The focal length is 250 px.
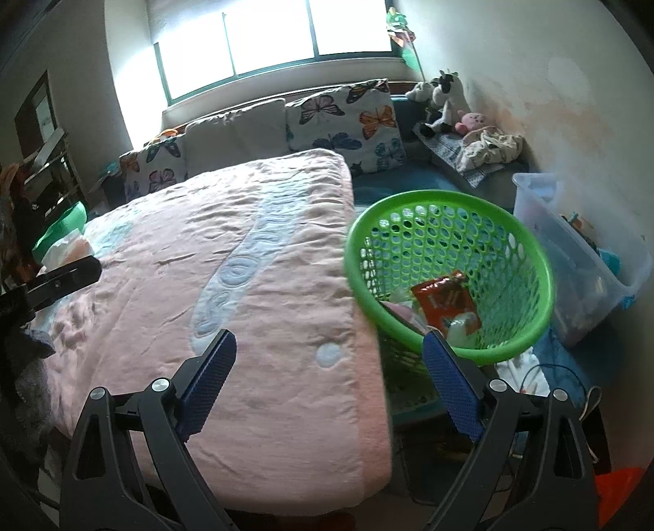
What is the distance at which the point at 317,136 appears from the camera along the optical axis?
111.5 cm

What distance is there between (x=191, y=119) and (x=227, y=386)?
2.23 metres

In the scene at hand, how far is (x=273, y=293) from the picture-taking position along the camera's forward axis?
26.5cm

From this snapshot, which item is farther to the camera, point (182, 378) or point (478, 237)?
point (478, 237)

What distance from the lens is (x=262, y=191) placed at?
465mm

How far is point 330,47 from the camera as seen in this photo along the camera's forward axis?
1497 millimetres

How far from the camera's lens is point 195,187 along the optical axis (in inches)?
22.36

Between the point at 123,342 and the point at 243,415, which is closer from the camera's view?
the point at 243,415

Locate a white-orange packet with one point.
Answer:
(67, 249)

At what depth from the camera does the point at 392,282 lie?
0.44 meters

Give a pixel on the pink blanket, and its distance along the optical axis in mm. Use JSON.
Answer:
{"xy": [265, 388], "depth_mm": 187}

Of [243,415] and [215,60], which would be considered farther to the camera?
[215,60]

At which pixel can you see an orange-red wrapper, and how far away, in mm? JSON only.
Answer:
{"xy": [445, 298], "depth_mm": 364}

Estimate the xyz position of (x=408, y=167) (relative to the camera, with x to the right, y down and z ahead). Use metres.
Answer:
(0.413, -0.499, 1.196)

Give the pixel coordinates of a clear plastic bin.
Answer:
[580, 261]

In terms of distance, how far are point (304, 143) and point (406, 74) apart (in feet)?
4.15

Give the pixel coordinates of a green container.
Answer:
[61,226]

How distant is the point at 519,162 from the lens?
725 mm

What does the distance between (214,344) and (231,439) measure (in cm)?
12.3

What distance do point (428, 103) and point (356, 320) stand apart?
1383mm

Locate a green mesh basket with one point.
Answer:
(429, 198)

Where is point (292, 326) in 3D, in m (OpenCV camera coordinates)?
(-0.034, 0.060, 0.230)

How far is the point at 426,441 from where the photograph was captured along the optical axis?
13.54 inches
